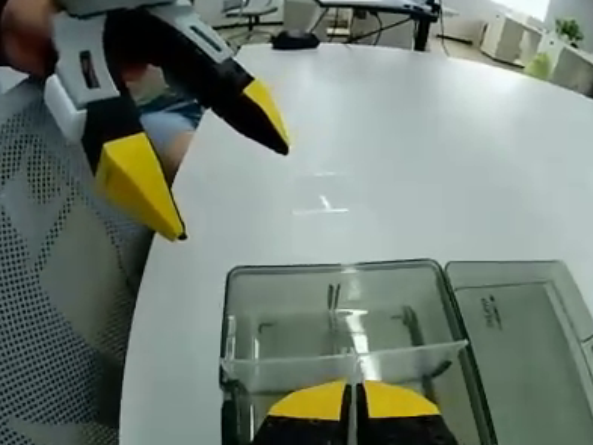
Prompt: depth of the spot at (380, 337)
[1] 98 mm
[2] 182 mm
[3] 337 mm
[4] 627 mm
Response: 2

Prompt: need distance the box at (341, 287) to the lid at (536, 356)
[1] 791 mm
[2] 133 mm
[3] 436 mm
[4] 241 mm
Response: 2

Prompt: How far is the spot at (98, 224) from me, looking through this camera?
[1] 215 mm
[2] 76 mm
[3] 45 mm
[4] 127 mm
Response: 1

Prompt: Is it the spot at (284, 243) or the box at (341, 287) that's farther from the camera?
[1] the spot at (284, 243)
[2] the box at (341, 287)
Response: 1

